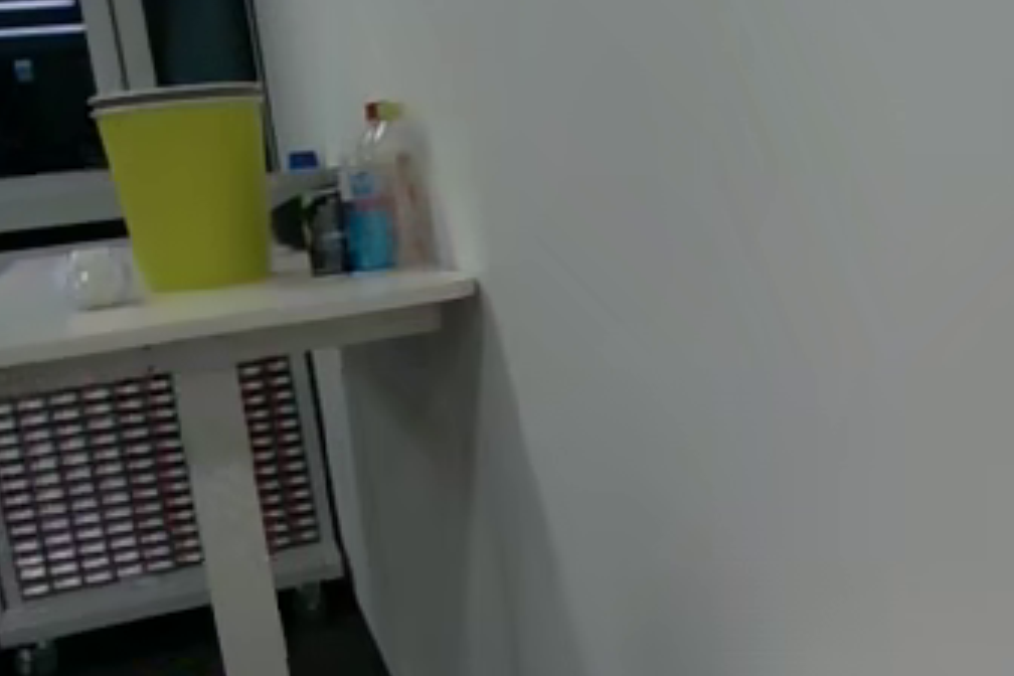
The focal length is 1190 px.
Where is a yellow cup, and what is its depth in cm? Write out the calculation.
Position in the image: (194, 182)
Opposite edges: (119, 195), (263, 181)
Span in the image = sqrt((263 - 119)^2 + (195 - 181)^2) = 145 px
Real span: about 17.0 cm
Distance = focal length * real span / span in the image = 1190 * 17.0 / 145 = 139.5 cm
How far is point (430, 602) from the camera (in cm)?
203.0
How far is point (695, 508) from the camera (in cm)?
85.7
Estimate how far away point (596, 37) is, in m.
0.893
